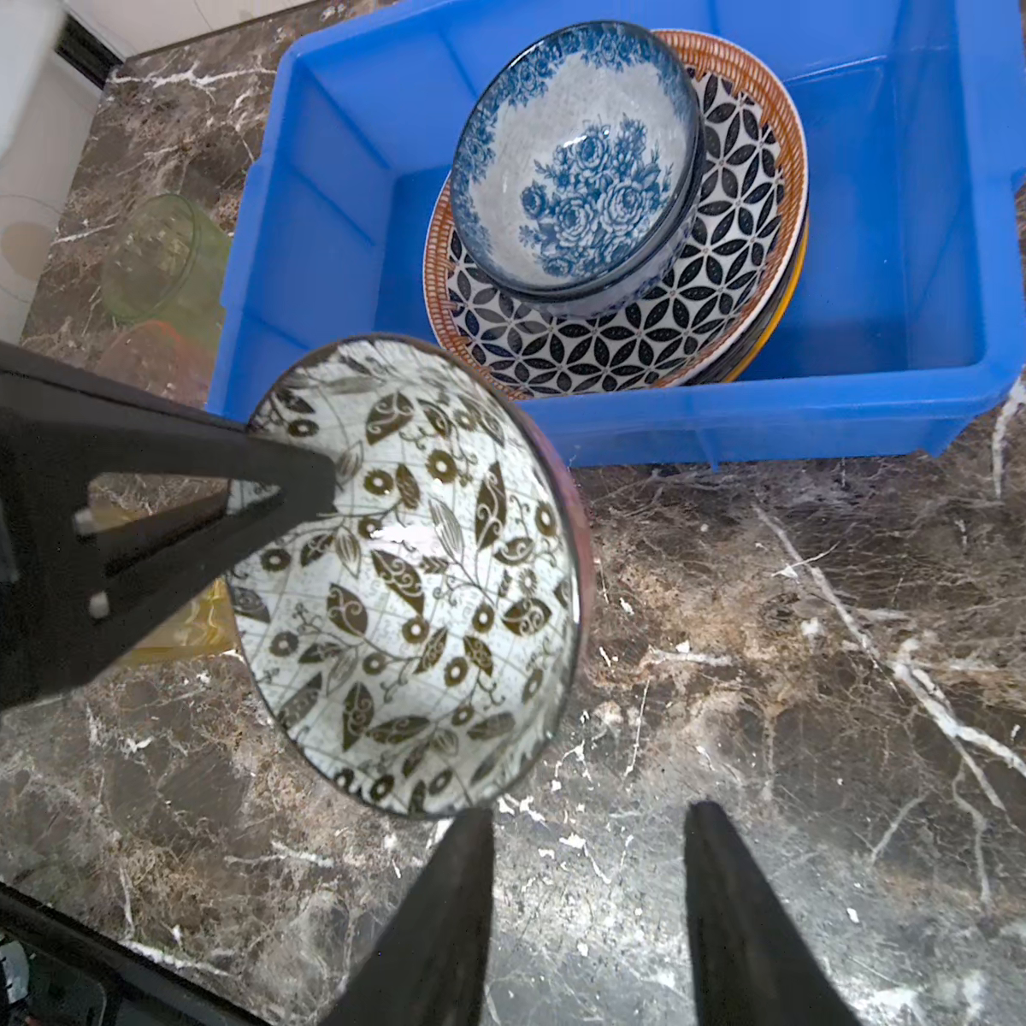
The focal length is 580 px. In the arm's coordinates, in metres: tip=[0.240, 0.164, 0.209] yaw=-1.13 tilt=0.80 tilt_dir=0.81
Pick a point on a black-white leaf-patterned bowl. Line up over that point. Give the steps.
Black-white leaf-patterned bowl: pixel (410, 607)
Going straight down, the gripper lands at: (730, 731)
Gap right in the image ≈ -0.089 m
Gap up in the image ≈ 0.046 m
Image right, in the arm's axes = (cos(yaw), sin(yaw)) = (cos(-1.13), sin(-1.13)) = (0.427, -0.904)
Image up, in the arm's axes = (-sin(yaw), cos(yaw)) = (0.904, 0.427)
Move = gap right × image right + gap up × image up = -0.089 × (0.427, -0.904) + 0.046 × (0.904, 0.427) = (0.004, 0.100) m
New position = tip + move = (0.240, 0.164) + (0.004, 0.100) = (0.244, 0.264) m
Distance to move = √(0.004² + 0.100²) = 0.100 m
Lined up before moving (within 0.02 m)? 0.100 ≥ 0.02, so no
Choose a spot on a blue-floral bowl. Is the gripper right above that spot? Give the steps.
Blue-floral bowl: pixel (575, 176)
Going straight down, the gripper lands at: (730, 731)
Gap right in the image ≈ -0.051 m
Gap up in the image ≈ 0.257 m
Image right, in the arm's axes = (cos(yaw), sin(yaw)) = (cos(-1.13), sin(-1.13)) = (0.427, -0.904)
Image up, in the arm's axes = (-sin(yaw), cos(yaw)) = (0.904, 0.427)
Move = gap right × image right + gap up × image up = -0.051 × (0.427, -0.904) + 0.257 × (0.904, 0.427) = (0.211, 0.156) m
New position = tip + move = (0.240, 0.164) + (0.211, 0.156) = (0.451, 0.320) m
Distance to move = √(0.211² + 0.156²) = 0.262 m
Lined up (within 0.02 m)? 0.262 ≥ 0.02, so no
